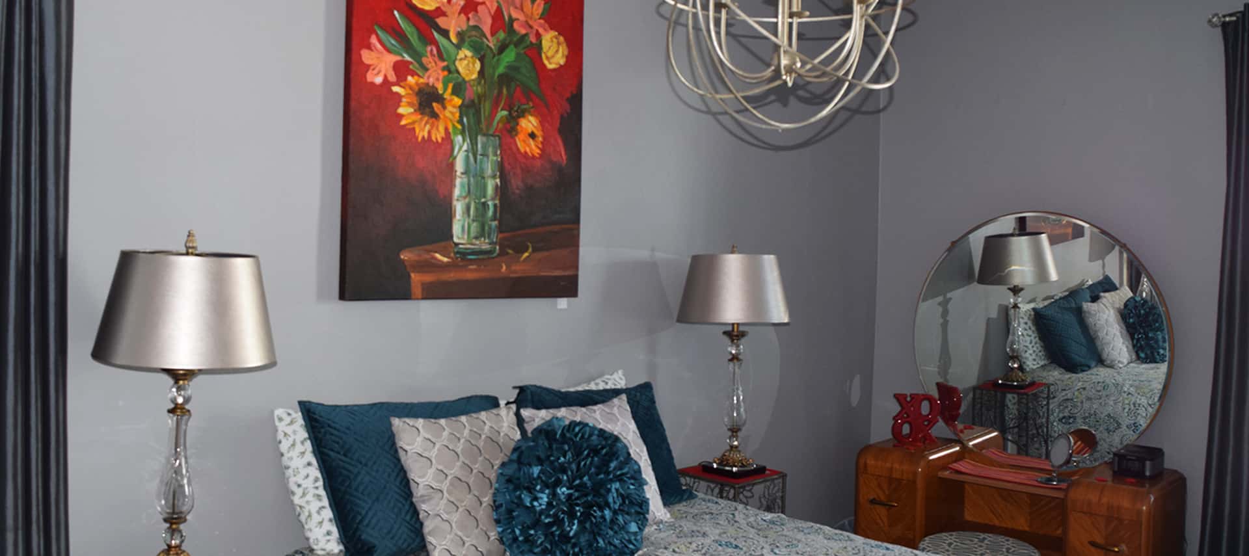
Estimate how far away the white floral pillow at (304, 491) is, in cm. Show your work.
Opposite edges: (282, 408), (327, 555)
Physical span ≈ 39.9 cm
Span in the image = √((327 - 282)² + (555 - 408)²) = 154 px
Focal length ≈ 960 px
Depth = focal length × physical span / span in the image = 960 × 39.9 / 154 = 248.7 cm
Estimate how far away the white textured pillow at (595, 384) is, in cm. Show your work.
Opposite edges: (564, 389), (626, 384)
Physical span ≈ 21.8 cm
Span in the image = √((626 - 564)² + (389 - 384)²) = 62 px
Depth = focal length × physical span / span in the image = 960 × 21.8 / 62 = 337.5 cm
